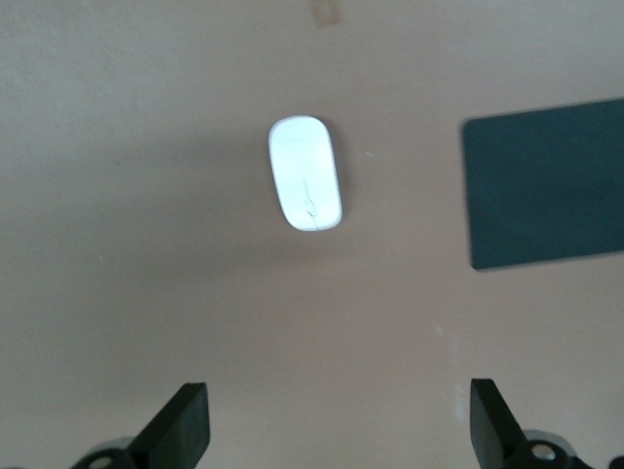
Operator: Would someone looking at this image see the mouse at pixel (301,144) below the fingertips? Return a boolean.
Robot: False
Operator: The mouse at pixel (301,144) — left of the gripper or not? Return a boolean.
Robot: True
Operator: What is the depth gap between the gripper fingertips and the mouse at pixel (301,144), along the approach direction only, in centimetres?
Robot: 27.2 centimetres
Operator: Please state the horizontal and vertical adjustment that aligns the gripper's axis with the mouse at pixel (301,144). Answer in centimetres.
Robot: 5.6 centimetres left / 11.2 centimetres up
